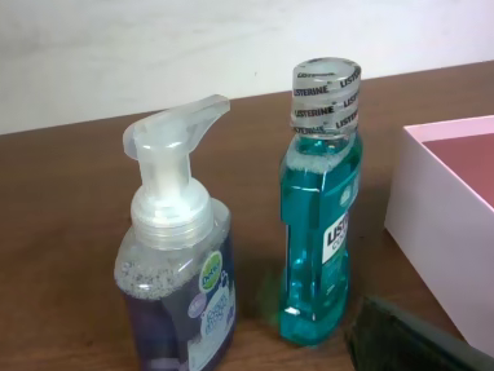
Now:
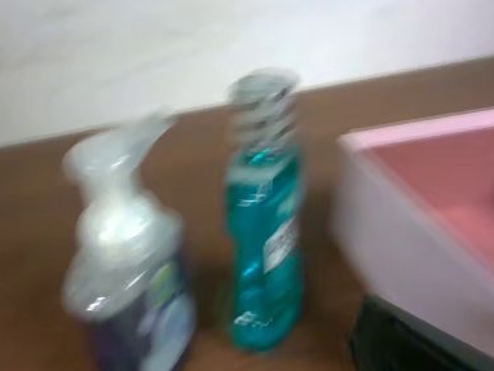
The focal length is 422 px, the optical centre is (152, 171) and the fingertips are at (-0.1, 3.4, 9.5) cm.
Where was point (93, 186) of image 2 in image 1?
[150, 166]
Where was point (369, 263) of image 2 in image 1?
[419, 263]
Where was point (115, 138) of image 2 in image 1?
[175, 118]
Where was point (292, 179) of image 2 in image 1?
[353, 169]
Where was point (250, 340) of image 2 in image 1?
[296, 333]
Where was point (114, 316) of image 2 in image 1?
[164, 297]
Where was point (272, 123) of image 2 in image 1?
[339, 109]
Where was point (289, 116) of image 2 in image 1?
[354, 103]
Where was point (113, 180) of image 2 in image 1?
[170, 160]
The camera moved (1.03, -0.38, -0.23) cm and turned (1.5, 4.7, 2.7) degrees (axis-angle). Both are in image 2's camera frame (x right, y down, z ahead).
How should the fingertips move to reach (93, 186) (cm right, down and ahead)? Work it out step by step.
Match in image 1: (150, 166)
Lens distortion: small
Without the rotation = (150, 166) rotated by (-1.5, -4.7, -2.7) degrees = (115, 178)
Disparity in x = 115 − 93 = 22 px
Pixels from centre = 115 − 152 = -37 px
Depth = (focal length × move right − pixels from centre × move ahead) ÷ disparity = (422 × 1.03 − (-37) × (-0.23)) ÷ 22 = (434.66 − 8.51) ÷ 22 = 426.15 ÷ 22 = 19.4 cm
Right of the camera = (x − centre x) × depth ÷ focal length = (93 − 152) × 19.4 ÷ 422 = -2.7 cm
Down from the camera = (y − centre y) × depth ÷ focal length = (186 − 171) × 19.4 ÷ 422 = 0.7 cm
Offset = (right, down, depth) − fingertips = (-2.7, 0.7, 19.4) − (-0.1, 3.4, 9.5) = (-2.6, -2.7, 9.9) cm
Between the fingers? no
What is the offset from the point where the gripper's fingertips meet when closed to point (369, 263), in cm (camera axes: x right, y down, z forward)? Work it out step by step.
Match in image 1: (419, 263)
Lens distortion: small
Without the rotation = (419, 263) rotated by (-1.5, -4.7, -2.7) degrees = (378, 259)
Disparity in x = 378 − 369 = 9 px, too small to triangulate
Depth by eye ≈ 30.8 cm
Right of the camera ≈ 16.0 cm
Down from the camera ≈ 6.8 cm
Offset = (right, down, depth) − fingertips = (16.0, 6.8, 30.8) − (-0.1, 3.4, 9.5) = (16.1, 3.4, 21.3) cm
Between the fingers? no
